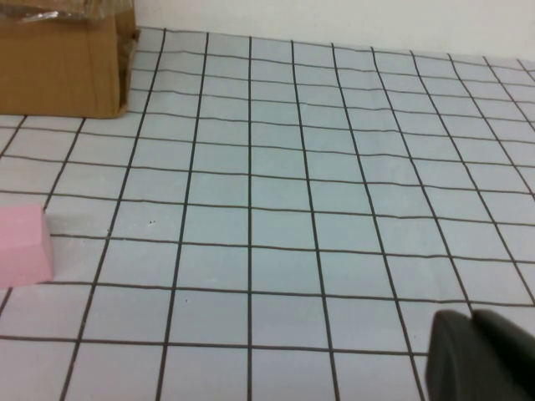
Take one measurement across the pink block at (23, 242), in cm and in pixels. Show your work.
Actual size ≈ 4.8 cm
Endpoints: (21, 206), (27, 284)
Size in the image = √((27 − 21)² + (284 − 206)²) = 78 px
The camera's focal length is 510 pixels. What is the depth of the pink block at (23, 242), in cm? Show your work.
Distance = focal length × actual size ÷ size in the image = 510 × 4.8 ÷ 78 = 31.4 cm
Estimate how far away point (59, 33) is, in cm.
38.3
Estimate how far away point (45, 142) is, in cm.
41.6
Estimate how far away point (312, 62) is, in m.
0.572
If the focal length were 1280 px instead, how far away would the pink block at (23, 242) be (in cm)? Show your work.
Distance = focal length × actual size ÷ size in the image = 1280 × 4.8 ÷ 78 = 78.8 cm
